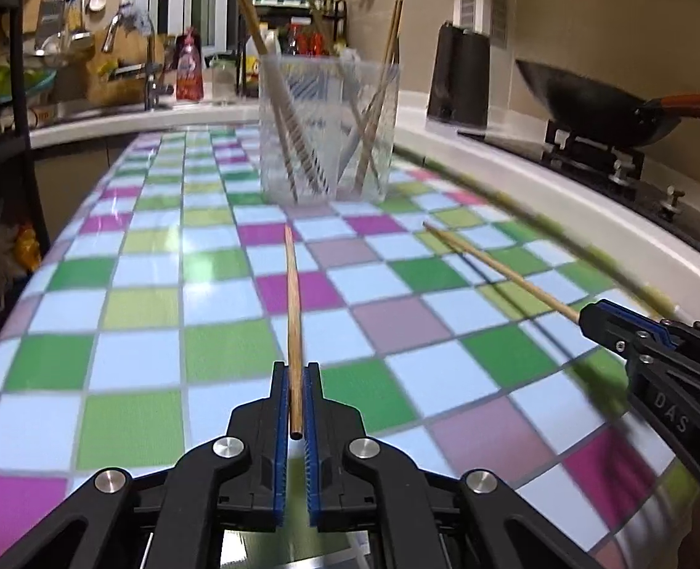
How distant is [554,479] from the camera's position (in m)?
0.136

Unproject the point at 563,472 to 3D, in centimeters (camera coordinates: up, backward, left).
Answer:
(-8.5, -13.9, -10.1)

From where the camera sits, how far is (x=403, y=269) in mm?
286

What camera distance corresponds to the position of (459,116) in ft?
2.645

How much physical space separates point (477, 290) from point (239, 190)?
28.9 cm

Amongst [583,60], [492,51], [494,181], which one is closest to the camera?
[494,181]

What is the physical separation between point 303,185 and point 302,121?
68mm

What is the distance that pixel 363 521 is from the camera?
0.217ft

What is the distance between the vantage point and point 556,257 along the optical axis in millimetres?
331

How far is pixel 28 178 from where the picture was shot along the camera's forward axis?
2.162ft

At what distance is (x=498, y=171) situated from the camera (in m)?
0.449

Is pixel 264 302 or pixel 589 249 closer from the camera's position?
pixel 264 302

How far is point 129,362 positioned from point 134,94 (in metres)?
1.318

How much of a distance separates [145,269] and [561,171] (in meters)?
0.524

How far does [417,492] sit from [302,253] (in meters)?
0.244

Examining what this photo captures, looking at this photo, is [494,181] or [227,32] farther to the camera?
[227,32]

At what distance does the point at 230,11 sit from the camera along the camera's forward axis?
3.897 feet

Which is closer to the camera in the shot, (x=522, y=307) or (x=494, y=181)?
(x=522, y=307)

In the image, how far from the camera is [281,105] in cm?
34.1

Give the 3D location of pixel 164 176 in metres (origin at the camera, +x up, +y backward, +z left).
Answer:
(0.145, -0.444, 0.243)

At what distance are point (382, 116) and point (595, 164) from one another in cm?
43.3

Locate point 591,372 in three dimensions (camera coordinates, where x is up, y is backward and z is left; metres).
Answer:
(-0.054, -0.199, -0.153)

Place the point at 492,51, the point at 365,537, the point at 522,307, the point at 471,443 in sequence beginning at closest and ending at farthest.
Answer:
the point at 365,537, the point at 471,443, the point at 522,307, the point at 492,51
